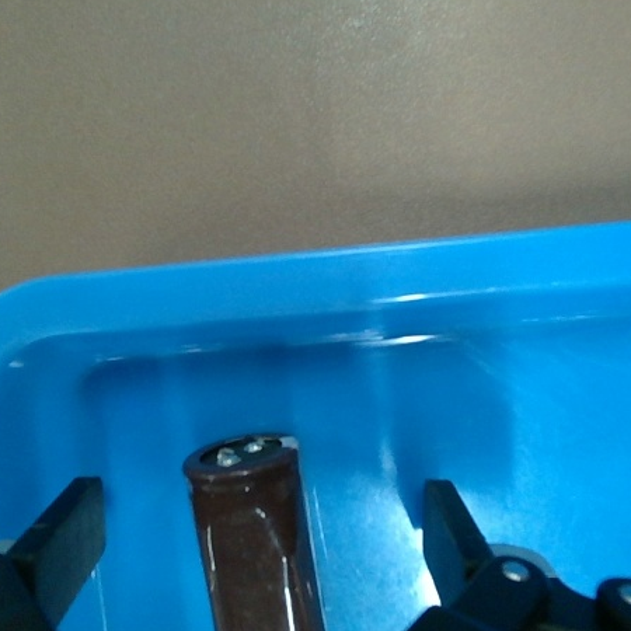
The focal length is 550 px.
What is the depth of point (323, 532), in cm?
15.2
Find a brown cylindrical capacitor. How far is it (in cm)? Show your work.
Pixel: (254, 567)
Opposite edges: (201, 547), (308, 531)
Span in pixels = sqrt((308 - 201)^2 + (547 - 531)^2) = 108 px
Actual span: about 2.6 cm
Distance = focal length * actual span / span in pixels = 550 * 2.6 / 108 = 13.2 cm
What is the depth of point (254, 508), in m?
0.13
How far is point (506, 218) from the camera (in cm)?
14.6
